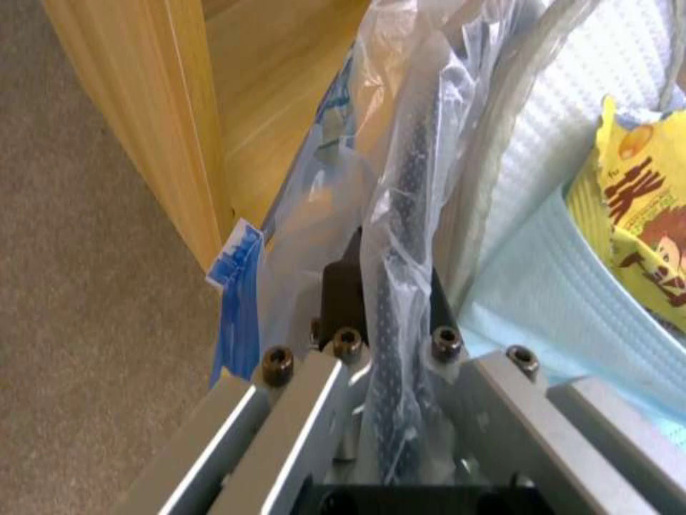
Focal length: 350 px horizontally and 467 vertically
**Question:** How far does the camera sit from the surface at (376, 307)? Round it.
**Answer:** Maybe 11 centimetres.

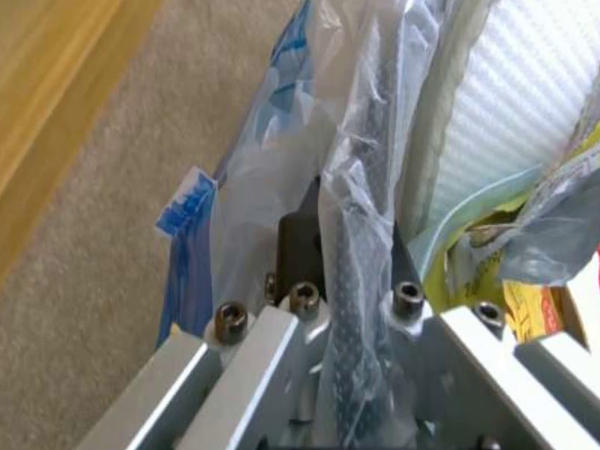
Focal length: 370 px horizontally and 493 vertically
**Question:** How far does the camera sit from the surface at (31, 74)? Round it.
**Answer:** Maybe 38 centimetres.

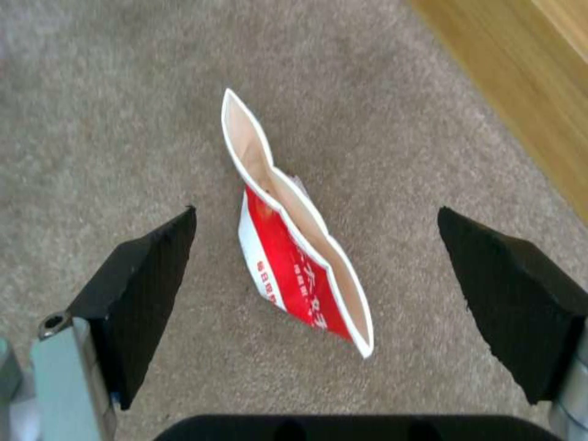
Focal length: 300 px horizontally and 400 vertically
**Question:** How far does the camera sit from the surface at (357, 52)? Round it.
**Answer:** Maybe 36 centimetres.

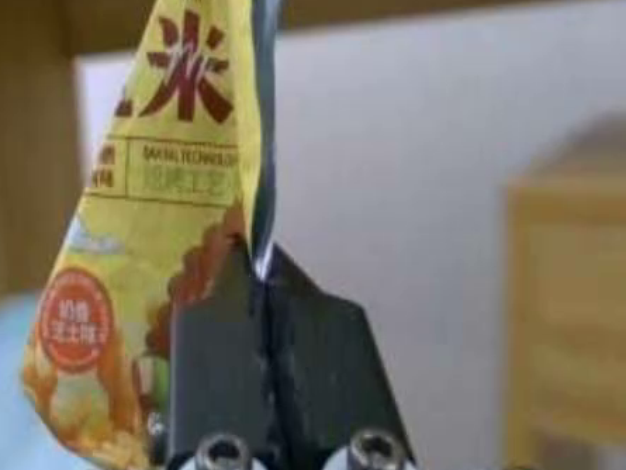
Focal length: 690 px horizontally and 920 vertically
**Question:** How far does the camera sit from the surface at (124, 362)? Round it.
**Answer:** Maybe 13 centimetres.

